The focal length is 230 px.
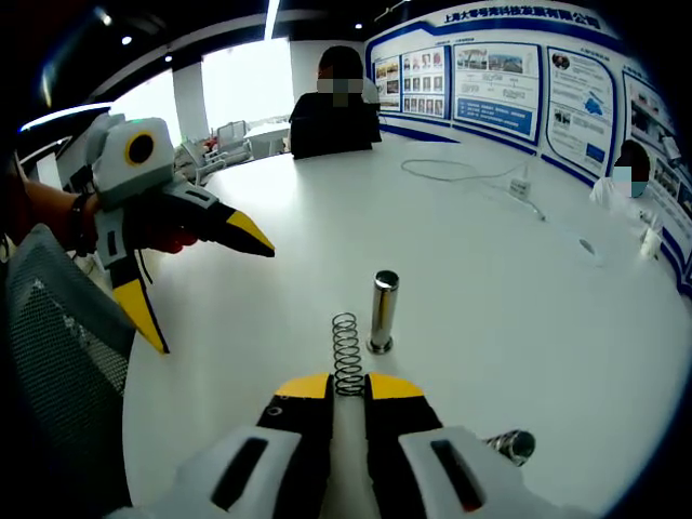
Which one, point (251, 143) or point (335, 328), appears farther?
point (251, 143)

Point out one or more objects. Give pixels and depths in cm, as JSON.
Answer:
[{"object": "short upright metal pin", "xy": [383, 311], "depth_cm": 10.9}]

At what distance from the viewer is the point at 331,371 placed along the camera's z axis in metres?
0.127

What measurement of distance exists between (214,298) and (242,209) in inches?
7.45

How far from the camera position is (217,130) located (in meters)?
2.321

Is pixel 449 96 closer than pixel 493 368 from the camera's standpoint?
No

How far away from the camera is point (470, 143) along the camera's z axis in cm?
211.3

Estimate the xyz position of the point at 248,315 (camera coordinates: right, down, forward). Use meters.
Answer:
(-0.079, 0.038, 0.160)

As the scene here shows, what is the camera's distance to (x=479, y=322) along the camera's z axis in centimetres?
14.5

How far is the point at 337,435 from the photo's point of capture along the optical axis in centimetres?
9.5

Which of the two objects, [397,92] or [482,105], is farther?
[397,92]

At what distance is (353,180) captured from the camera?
1.249 feet

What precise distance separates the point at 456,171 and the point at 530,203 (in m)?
0.184

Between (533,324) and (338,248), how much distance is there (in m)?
0.193

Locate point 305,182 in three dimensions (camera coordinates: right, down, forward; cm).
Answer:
(-8.1, -15.3, 38.7)

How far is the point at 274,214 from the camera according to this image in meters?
0.290

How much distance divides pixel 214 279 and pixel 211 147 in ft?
12.783

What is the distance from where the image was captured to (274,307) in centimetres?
16.7
